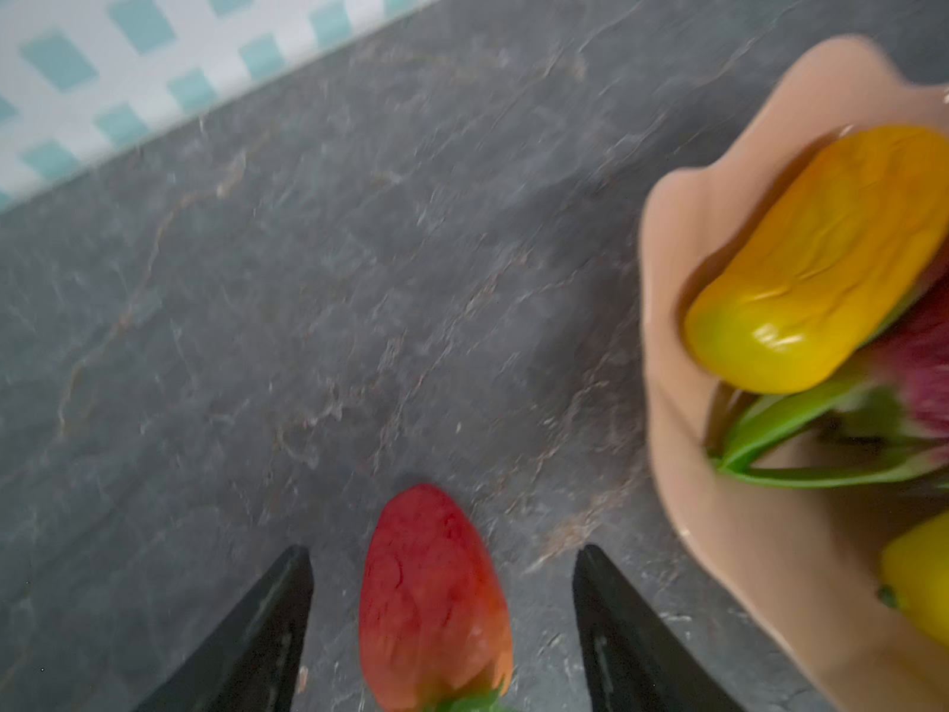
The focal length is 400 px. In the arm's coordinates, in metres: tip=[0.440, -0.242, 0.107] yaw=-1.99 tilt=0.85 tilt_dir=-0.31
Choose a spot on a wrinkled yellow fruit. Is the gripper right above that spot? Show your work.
Wrinkled yellow fruit: at (837, 253)
Where the gripper would land: (453, 551)
Error right in the image: about 0.142 m
Error up in the image: about 0.092 m
Image right, in the arm's axes = (cos(yaw), sin(yaw)) = (cos(-1.99), sin(-1.99)) = (-0.407, -0.913)
Image up, in the arm's axes = (-sin(yaw), cos(yaw)) = (0.913, -0.407)
Move = error right * image right + error up * image up = 0.142 * (-0.407, -0.913) + 0.092 * (0.913, -0.407) = (0.026, -0.167) m
Goal = tip + move = (0.440, -0.242) + (0.026, -0.167) = (0.466, -0.409) m
Distance to move = sqrt(0.026^2 + (-0.167)^2) = 0.169 m
Lined up (within 0.02 m)? 0.169 >= 0.02, so no
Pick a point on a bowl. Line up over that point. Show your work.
Bowl: at (789, 547)
Where the gripper would land: (453, 551)
Error right in the image: about 0.118 m
Error up in the image: about 0.001 m
Image right, in the arm's axes = (cos(yaw), sin(yaw)) = (cos(-1.99), sin(-1.99)) = (-0.407, -0.913)
Image up, in the arm's axes = (-sin(yaw), cos(yaw)) = (0.913, -0.407)
Move = error right * image right + error up * image up = 0.118 * (-0.407, -0.913) + 0.001 * (0.913, -0.407) = (-0.047, -0.108) m
Goal = tip + move = (0.440, -0.242) + (-0.047, -0.108) = (0.393, -0.350) m
Distance to move = sqrt((-0.047)^2 + (-0.108)^2) = 0.118 m
Lined up already (within 0.02 m)? 0.118 >= 0.02, so no
